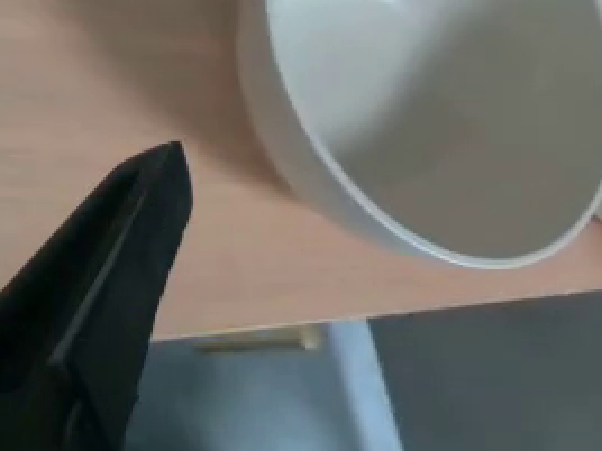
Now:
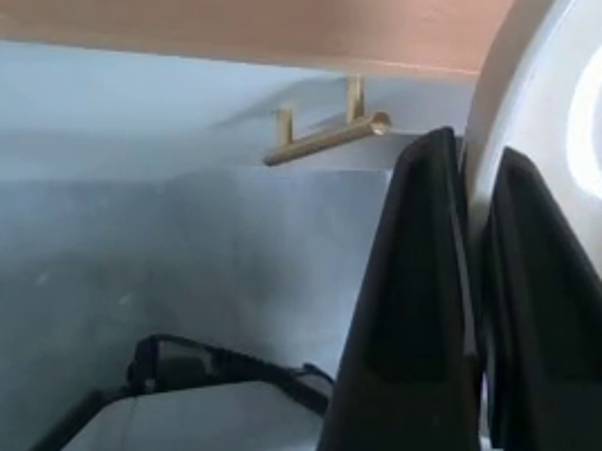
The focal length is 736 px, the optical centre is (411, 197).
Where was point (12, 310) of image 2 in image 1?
out of view
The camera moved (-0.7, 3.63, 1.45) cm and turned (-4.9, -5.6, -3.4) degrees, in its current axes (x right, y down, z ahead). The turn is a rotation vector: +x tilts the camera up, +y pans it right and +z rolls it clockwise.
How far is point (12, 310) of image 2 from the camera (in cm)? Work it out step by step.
Match in image 1: out of view, so can't triangulate
Depth: about 78.3 cm
